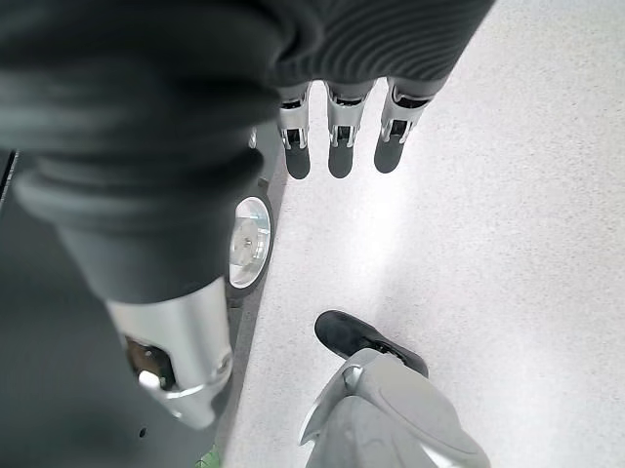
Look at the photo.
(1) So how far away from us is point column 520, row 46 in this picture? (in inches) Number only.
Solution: 19.7
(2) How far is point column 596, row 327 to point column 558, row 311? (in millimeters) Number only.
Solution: 51
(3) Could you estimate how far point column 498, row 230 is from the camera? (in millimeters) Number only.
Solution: 491
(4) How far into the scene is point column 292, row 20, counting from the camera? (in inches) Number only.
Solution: 2.2
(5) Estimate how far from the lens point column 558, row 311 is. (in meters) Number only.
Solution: 0.456
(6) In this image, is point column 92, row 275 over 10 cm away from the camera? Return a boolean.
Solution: False
